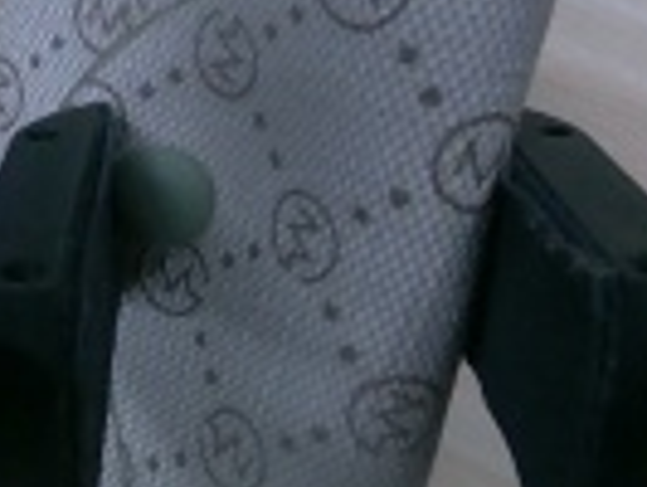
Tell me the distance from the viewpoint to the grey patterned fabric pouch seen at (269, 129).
approx. 83 millimetres
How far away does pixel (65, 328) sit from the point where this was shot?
approx. 69 millimetres
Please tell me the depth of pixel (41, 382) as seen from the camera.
approx. 70 millimetres
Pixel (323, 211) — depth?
approx. 83 millimetres
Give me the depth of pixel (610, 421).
approx. 77 millimetres
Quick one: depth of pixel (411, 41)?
approx. 77 millimetres
